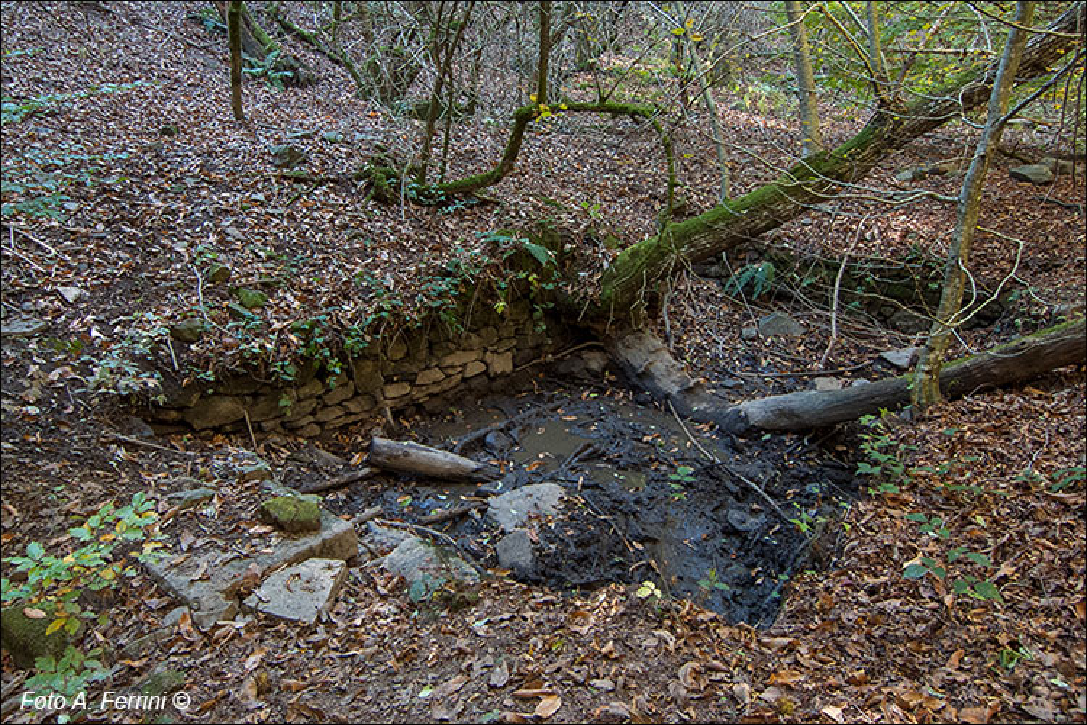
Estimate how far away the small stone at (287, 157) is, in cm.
590.2
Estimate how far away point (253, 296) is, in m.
4.535
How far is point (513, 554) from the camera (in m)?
3.785
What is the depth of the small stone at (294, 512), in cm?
331.4
